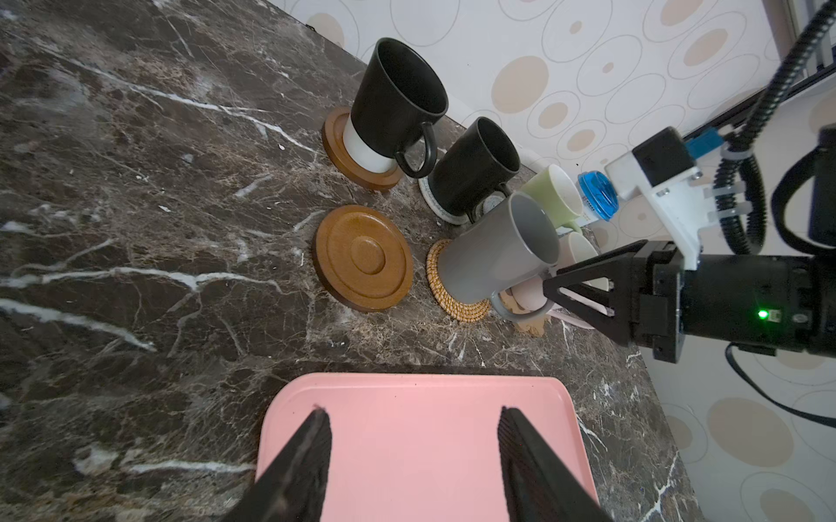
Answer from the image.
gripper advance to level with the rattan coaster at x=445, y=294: 23.3 centimeters
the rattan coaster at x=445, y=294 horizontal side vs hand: right
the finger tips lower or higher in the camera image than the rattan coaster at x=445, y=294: lower
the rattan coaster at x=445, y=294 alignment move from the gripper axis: right by 4.0 centimeters, then down by 10.1 centimeters
